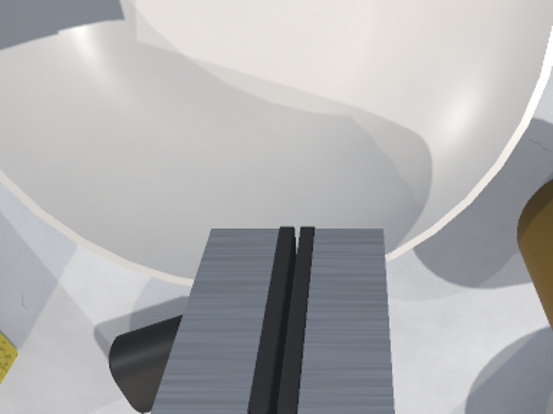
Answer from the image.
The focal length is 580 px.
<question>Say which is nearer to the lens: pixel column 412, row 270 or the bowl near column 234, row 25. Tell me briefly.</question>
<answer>The closer one is the bowl near column 234, row 25.</answer>
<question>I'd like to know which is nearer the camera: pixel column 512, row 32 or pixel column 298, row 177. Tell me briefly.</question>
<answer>Should be pixel column 512, row 32.</answer>
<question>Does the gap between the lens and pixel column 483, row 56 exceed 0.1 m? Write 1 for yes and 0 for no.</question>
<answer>1</answer>
